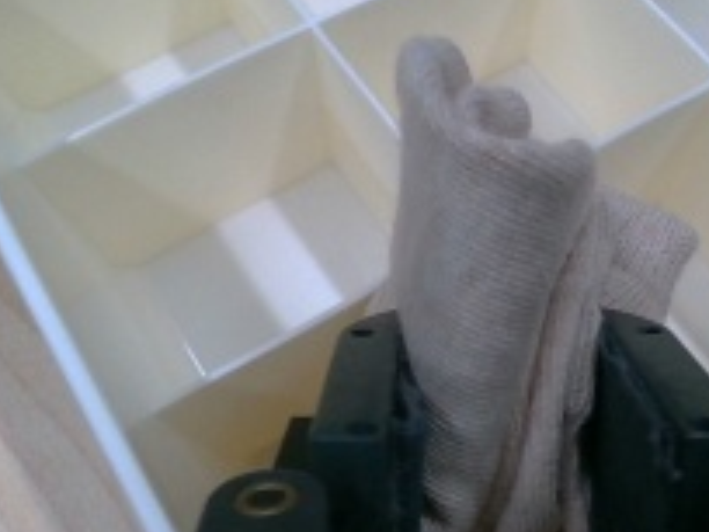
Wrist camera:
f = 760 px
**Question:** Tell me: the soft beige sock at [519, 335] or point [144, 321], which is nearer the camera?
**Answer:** The soft beige sock at [519, 335] is the nearer one.

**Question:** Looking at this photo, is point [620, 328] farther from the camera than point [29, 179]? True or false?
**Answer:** false

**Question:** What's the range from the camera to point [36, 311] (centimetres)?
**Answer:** It's roughly 10.4 centimeters from the lens.

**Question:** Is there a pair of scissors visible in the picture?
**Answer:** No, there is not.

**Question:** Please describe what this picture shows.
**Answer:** A black gripper holds a folded, greyish-beige knitted fabric item above a pale box divided into compartments, with a wood-like surface at the lower left.

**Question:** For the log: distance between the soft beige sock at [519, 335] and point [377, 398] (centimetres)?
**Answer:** Straight line: 1.7 centimeters.

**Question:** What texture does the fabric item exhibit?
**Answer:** A fine, ribbed knit

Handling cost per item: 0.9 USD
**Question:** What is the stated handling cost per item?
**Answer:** The stated handling cost is 0.9 USD per item.

